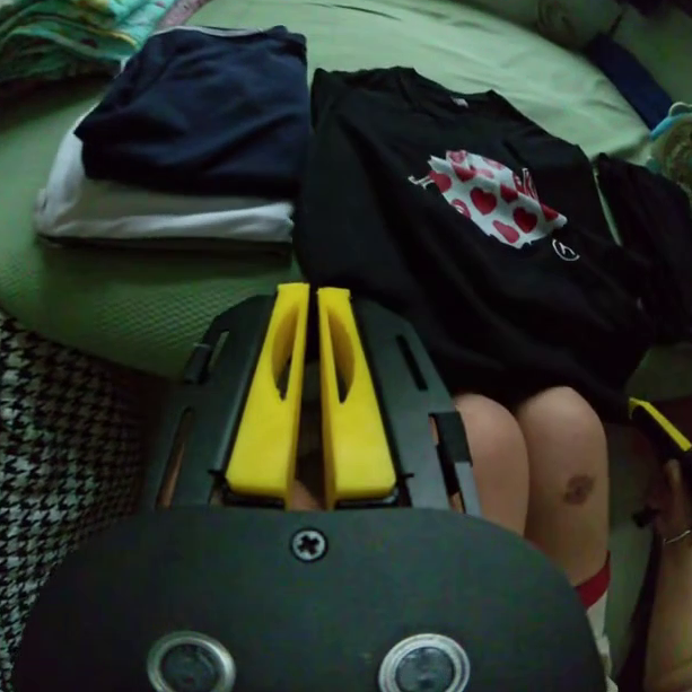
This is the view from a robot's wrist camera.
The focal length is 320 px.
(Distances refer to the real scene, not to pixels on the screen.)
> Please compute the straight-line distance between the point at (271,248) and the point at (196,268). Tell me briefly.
Straight line: 9.8cm.
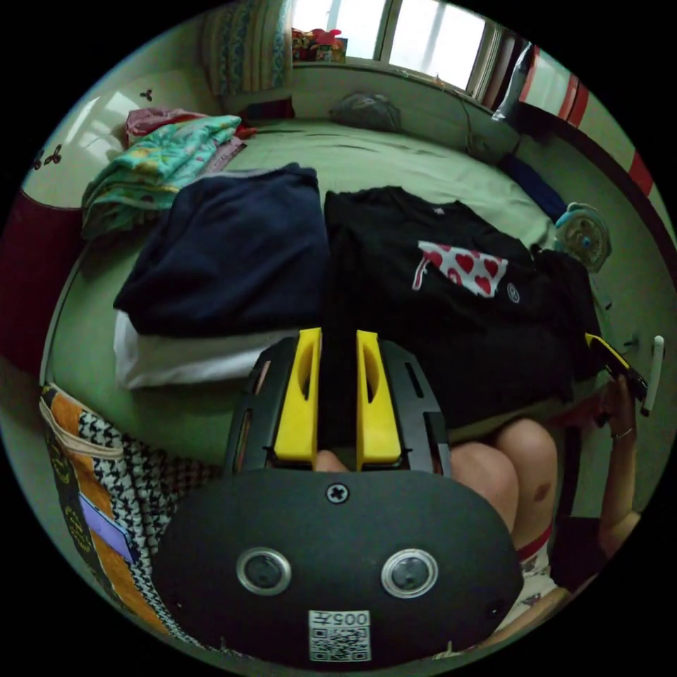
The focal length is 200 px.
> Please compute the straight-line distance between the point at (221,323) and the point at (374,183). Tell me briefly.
Straight line: 58.6cm.
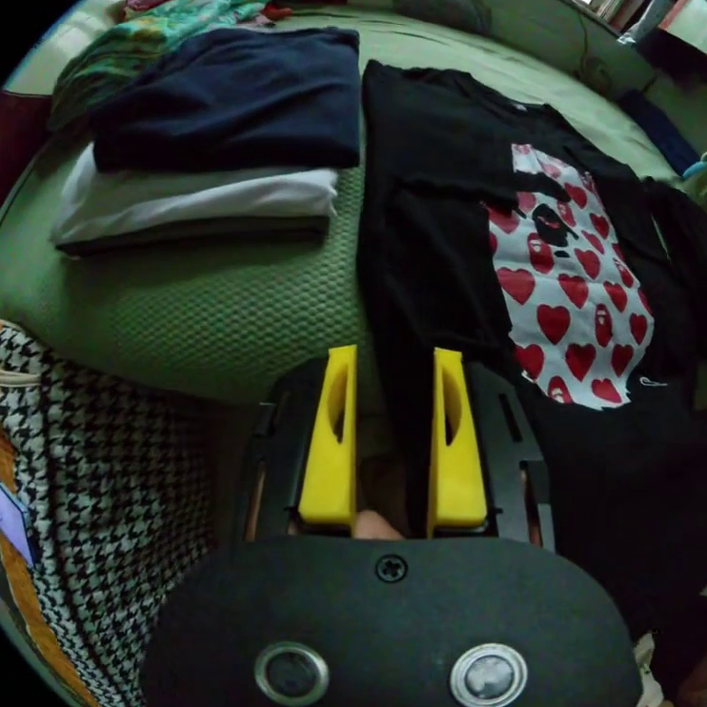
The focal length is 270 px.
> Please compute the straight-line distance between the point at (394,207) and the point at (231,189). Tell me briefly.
Straight line: 16.7cm.
